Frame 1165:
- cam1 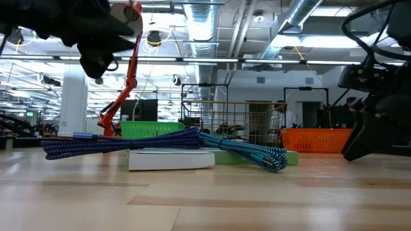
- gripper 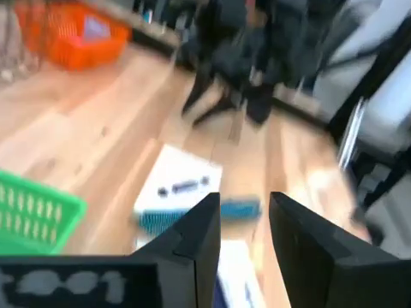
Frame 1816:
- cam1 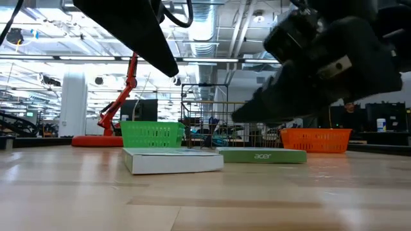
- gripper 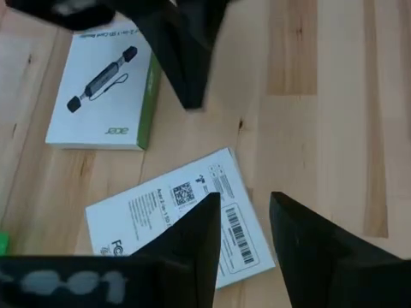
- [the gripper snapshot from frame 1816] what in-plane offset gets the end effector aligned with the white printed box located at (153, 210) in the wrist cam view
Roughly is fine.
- 2 in to the left and 2 in down.
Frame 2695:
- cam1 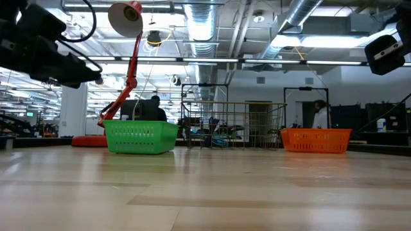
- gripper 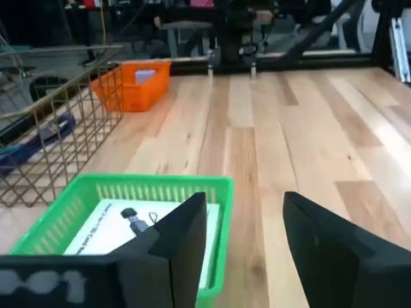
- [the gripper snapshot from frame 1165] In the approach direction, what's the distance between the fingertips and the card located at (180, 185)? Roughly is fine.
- About 8 in.
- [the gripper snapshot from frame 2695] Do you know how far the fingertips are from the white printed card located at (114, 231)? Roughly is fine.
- About 7 in.
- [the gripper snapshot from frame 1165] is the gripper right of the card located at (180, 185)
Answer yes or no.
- Yes.
